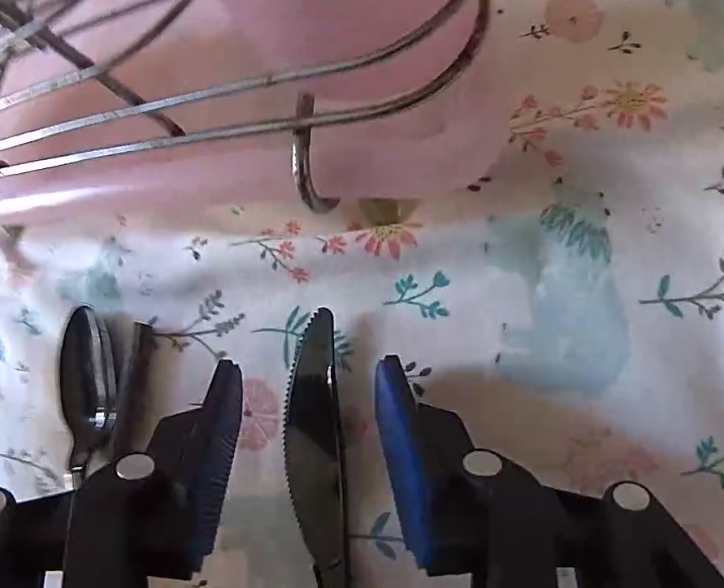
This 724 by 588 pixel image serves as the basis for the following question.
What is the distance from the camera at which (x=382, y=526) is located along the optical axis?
12.6 centimetres

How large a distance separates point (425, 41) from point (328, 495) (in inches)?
4.49

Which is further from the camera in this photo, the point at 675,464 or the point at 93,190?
the point at 93,190

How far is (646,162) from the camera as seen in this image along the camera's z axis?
0.12 m

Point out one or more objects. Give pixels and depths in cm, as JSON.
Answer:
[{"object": "spoon", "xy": [90, 386], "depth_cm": 15.3}, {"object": "cloth", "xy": [641, 224], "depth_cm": 12.5}, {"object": "knife", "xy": [316, 427], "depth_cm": 13.3}]

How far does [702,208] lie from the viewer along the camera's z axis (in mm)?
117

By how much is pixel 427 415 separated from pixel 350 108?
7.2cm

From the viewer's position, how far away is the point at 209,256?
0.524 ft

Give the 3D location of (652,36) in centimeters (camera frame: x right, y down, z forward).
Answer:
(9.6, -7.8, 12.4)

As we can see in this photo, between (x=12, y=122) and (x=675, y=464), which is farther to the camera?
(x=12, y=122)

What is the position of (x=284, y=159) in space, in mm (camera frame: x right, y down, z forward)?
(-19, -34, 123)

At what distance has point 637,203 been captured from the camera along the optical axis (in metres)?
0.13

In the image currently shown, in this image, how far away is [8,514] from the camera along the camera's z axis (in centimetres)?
6.2

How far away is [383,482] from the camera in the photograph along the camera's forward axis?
0.426 ft

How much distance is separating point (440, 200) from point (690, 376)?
0.09 meters

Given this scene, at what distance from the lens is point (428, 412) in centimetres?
10.1

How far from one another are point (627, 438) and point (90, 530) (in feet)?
0.39

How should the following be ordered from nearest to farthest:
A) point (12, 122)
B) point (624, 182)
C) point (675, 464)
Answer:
point (675, 464), point (624, 182), point (12, 122)
